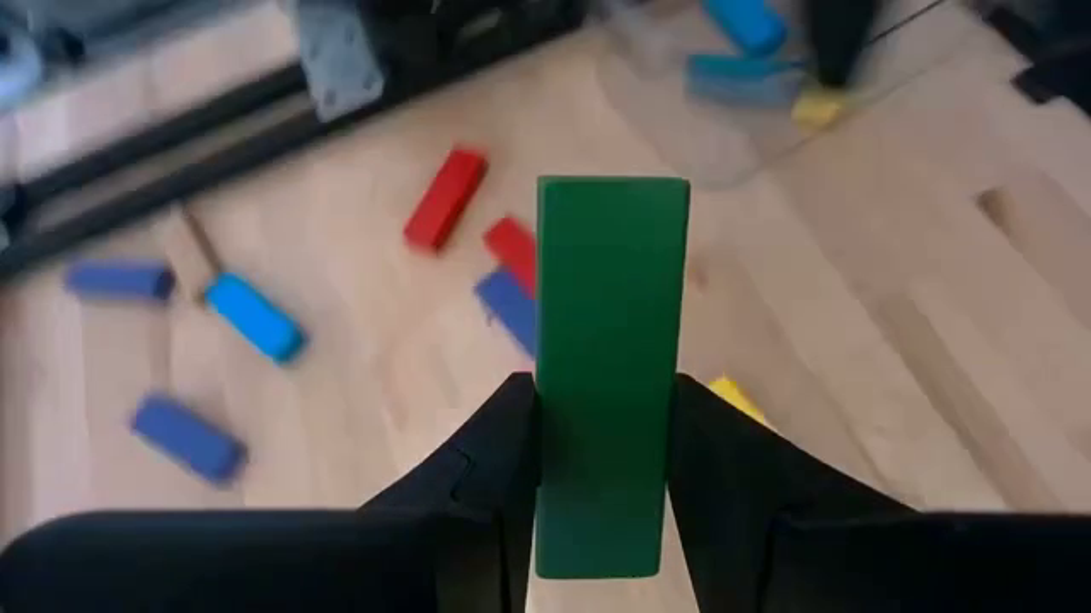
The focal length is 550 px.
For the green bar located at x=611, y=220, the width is 23 mm.
